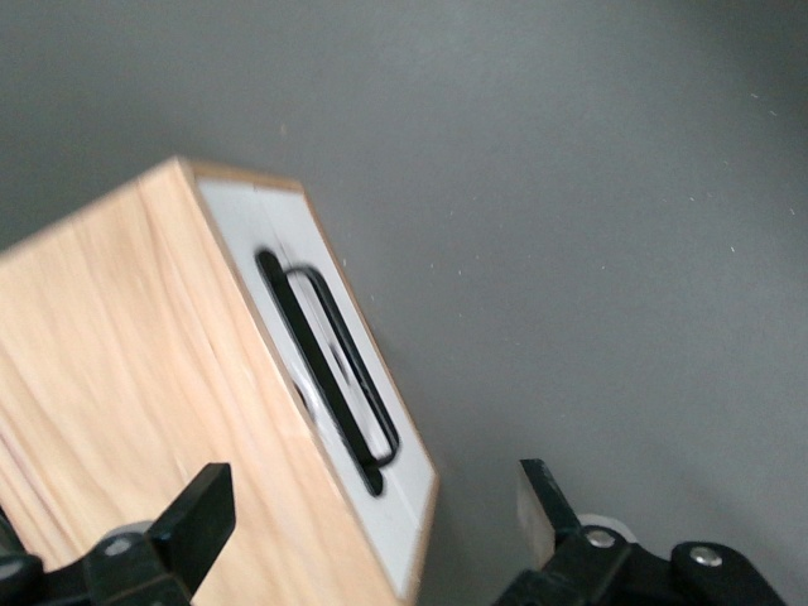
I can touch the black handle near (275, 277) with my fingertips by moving 9 cm to the left, 7 cm up and 20 cm forward.
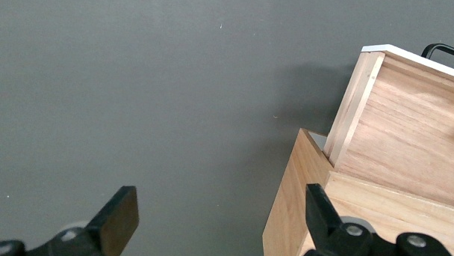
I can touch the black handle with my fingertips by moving 30 cm to the right, 11 cm up and 25 cm forward.
